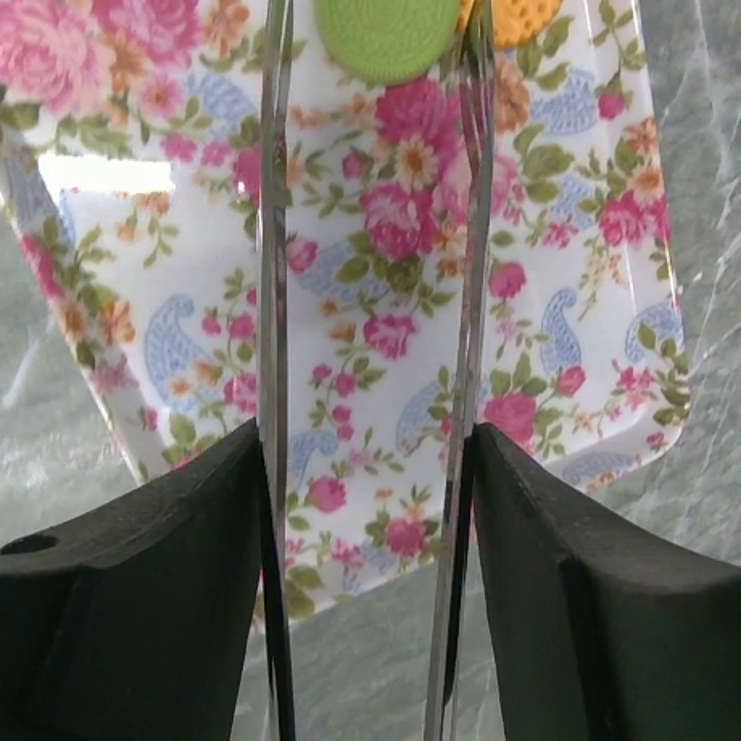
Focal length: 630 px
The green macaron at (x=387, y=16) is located 5.3 inches from the end effector's fingertips.
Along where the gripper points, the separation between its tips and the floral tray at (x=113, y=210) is 3.1 inches.
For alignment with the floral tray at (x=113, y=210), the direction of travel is left.
